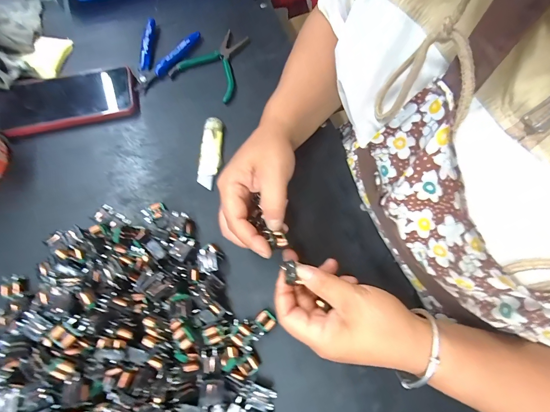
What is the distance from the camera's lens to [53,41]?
396 mm

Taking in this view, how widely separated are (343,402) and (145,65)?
47.4 cm

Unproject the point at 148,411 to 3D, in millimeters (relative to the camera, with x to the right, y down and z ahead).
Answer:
(-102, 166, 229)

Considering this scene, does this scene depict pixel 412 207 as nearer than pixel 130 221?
Yes

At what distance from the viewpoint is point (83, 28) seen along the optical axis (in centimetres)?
43.3

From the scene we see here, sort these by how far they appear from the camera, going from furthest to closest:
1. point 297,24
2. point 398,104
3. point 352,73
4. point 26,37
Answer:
point 297,24, point 26,37, point 352,73, point 398,104

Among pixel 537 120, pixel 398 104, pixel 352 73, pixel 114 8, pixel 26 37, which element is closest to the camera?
pixel 537 120

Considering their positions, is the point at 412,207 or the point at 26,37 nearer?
the point at 412,207

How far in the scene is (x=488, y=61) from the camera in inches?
6.38

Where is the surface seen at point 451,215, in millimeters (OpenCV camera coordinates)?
(126, 7, 202)

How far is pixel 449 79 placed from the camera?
18.3 centimetres

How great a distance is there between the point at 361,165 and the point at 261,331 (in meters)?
0.208

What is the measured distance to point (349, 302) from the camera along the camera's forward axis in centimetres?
21.7

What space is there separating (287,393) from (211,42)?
0.455m

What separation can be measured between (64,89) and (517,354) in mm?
567

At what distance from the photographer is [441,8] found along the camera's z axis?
0.626 feet

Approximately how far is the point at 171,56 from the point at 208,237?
259 mm

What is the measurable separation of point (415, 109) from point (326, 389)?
263 millimetres

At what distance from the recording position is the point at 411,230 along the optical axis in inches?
9.46

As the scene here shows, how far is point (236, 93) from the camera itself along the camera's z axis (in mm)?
391

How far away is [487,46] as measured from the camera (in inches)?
6.31

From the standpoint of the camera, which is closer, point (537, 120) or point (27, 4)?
point (537, 120)

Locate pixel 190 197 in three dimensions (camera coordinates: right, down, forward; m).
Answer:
(-0.100, -0.010, 0.333)
